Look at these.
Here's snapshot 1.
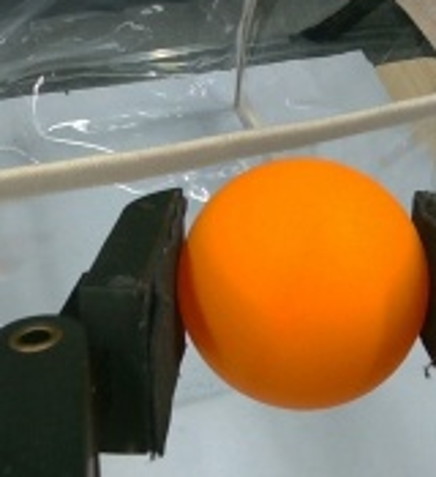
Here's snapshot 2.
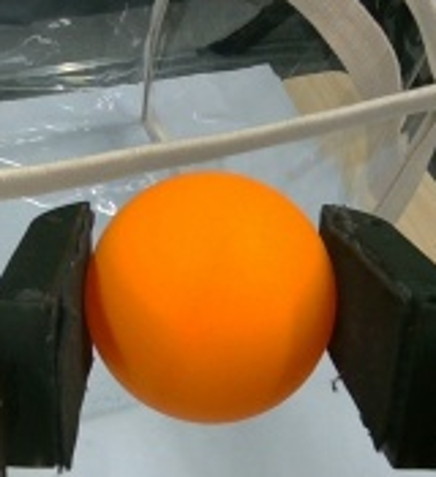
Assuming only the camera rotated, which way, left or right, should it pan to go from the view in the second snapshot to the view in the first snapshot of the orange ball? left
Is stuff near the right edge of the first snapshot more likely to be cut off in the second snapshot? no
